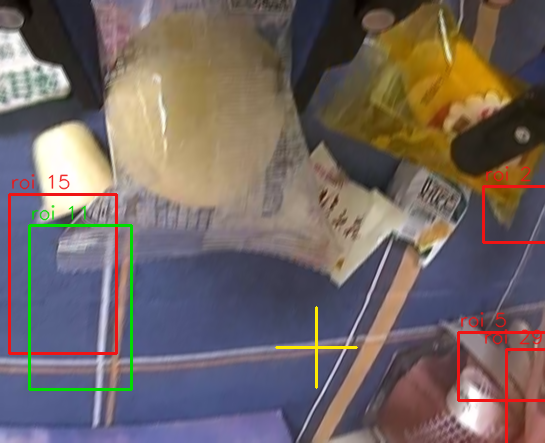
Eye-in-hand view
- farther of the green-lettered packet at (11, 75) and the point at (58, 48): green-lettered packet at (11, 75)
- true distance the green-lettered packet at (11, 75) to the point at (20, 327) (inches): 6.0
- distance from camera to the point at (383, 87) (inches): 6.6
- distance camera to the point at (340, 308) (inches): 12.8
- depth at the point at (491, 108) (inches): 5.8
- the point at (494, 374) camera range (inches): 12.5
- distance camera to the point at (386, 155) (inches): 10.8
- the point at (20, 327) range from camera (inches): 8.6
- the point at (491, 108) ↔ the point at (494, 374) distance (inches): 10.3
